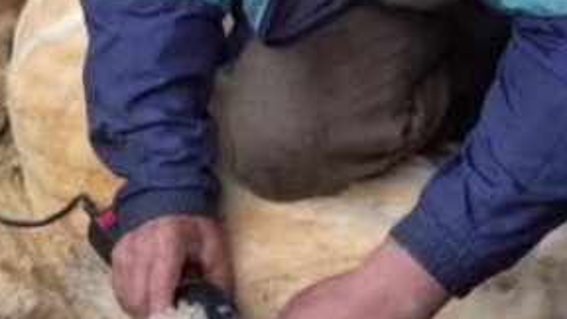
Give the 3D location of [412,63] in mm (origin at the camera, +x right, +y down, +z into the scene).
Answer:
(264, -196, 3132)

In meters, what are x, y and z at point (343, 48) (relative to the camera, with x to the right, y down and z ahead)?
(0.12, -0.23, 3.10)

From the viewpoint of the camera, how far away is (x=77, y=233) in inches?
124

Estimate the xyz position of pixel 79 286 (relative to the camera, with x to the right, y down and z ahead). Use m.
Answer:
(-0.41, 0.26, 3.04)

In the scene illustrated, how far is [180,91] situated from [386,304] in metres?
0.68

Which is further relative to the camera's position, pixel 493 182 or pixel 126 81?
pixel 126 81

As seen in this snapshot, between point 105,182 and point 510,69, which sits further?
point 105,182

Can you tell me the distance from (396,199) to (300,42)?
378 mm

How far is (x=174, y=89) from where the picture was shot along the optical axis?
2.88 meters

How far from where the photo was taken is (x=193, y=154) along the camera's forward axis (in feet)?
9.43

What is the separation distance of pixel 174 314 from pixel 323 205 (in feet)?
1.81

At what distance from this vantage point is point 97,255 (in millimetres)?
3083

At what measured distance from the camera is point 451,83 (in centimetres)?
327

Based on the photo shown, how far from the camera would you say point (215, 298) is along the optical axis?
2741 millimetres

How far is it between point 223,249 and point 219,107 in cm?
42

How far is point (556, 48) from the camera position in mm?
2405

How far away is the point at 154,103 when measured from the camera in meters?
2.87

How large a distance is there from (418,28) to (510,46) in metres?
0.63

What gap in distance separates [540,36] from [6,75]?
1.42 m

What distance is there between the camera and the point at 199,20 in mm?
2907
